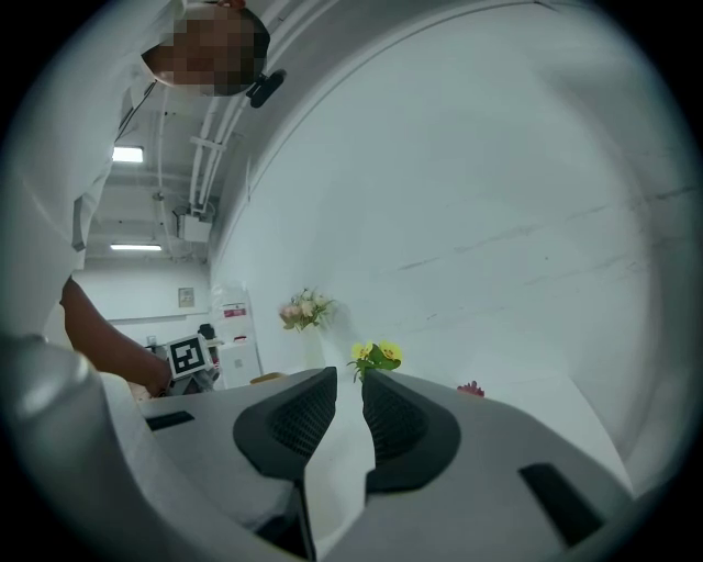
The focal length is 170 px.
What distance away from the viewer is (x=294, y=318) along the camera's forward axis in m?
0.50

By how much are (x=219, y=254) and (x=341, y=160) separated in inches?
123.44

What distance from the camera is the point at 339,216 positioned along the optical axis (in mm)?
575

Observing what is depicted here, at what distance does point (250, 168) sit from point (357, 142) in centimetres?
160.0

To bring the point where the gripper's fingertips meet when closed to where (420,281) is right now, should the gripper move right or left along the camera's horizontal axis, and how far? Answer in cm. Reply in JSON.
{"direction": "right", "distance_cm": 17.9}

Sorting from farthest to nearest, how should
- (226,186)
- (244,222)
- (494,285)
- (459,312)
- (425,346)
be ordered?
(226,186) > (244,222) > (425,346) > (459,312) > (494,285)

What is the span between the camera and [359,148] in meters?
0.51

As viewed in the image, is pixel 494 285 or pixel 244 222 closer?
pixel 494 285

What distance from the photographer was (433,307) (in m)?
0.38

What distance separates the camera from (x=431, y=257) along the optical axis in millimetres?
380

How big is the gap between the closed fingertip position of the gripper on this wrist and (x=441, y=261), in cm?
35.6

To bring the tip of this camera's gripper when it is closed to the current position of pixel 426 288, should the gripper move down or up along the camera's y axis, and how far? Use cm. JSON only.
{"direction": "up", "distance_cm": 4.4}

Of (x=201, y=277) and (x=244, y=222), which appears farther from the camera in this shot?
(x=201, y=277)

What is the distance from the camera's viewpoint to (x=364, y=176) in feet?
1.65

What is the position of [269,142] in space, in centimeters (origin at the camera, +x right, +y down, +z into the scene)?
(-79.7, -138.6, 121.0)

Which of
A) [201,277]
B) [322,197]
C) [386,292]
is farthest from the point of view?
[201,277]

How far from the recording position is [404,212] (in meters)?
0.42

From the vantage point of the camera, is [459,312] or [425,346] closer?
[459,312]

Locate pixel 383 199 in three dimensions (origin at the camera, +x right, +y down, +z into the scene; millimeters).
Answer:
(96, -257, 459)

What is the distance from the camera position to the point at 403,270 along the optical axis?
42.8 cm

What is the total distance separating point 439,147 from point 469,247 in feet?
0.95

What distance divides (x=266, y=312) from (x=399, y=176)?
1.04 m

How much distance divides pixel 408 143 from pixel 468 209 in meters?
0.28

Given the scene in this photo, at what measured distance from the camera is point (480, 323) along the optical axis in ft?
1.01

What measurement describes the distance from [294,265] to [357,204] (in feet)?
1.37

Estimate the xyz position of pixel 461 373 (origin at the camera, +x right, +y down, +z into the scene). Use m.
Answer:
(0.263, 0.214, 0.325)

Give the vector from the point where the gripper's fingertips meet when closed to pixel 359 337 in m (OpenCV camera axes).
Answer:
(0.033, 0.119, 0.414)
